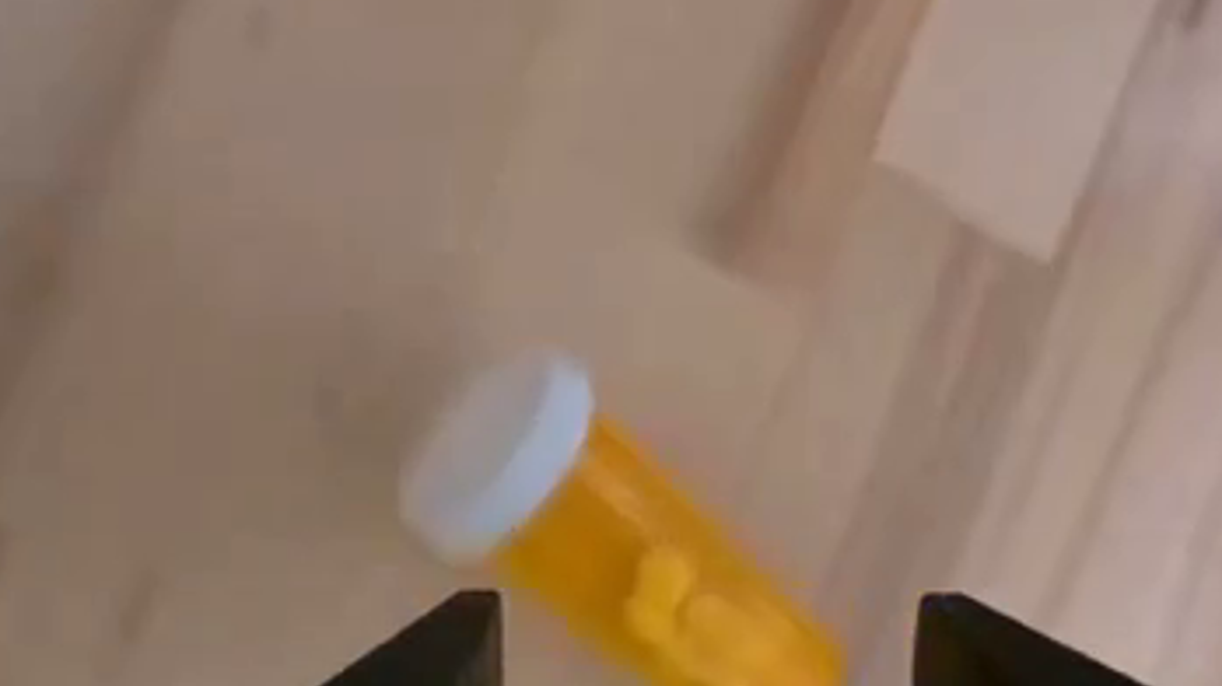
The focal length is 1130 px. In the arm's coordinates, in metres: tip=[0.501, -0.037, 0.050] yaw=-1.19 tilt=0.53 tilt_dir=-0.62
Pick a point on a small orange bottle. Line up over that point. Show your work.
Small orange bottle: pixel (540, 502)
Spot straight below the gripper: (571, 568)
Offset right in the image: about -0.007 m
Offset up in the image: about 0.010 m
Image right, in the arm's axes = (cos(yaw), sin(yaw)) = (cos(-1.19), sin(-1.19)) = (0.372, -0.928)
Image up, in the arm's axes = (-sin(yaw), cos(yaw)) = (0.928, 0.372)
Move = offset right * image right + offset up * image up = -0.007 * (0.372, -0.928) + 0.010 * (0.928, 0.372) = (0.007, 0.010) m
Goal = tip + move = (0.501, -0.037) + (0.007, 0.010) = (0.508, -0.027) m
Length of the move = sqrt(0.007^2 + 0.010^2) = 0.012 m
Lined up to begin with (within 0.02 m)? 0.012 < 0.02, so yes
